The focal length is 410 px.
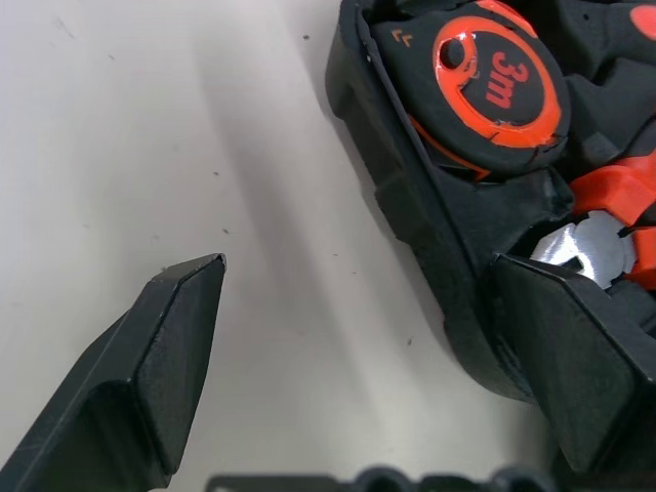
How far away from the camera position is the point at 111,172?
0.352ft

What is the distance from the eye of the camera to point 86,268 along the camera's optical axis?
3.93 inches

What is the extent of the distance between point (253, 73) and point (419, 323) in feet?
0.31

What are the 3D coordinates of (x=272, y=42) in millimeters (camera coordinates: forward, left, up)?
(132, 18, 69)

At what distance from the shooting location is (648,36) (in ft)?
0.52

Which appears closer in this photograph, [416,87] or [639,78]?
[416,87]

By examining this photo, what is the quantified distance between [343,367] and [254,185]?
58 millimetres

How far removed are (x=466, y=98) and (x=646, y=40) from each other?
102 millimetres

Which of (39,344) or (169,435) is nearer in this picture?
(169,435)

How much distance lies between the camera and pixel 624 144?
13.4 cm

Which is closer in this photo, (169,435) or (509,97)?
(169,435)

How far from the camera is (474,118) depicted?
117mm

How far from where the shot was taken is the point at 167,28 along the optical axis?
122 millimetres

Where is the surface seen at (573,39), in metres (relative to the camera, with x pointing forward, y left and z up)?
(0.144, -0.089, 0.076)

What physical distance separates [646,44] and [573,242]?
10.2 centimetres

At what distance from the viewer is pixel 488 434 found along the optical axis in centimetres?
11.7

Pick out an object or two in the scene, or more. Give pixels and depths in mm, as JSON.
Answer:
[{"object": "tape measure", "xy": [497, 86], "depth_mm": 122}]

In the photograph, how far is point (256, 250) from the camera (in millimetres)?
113
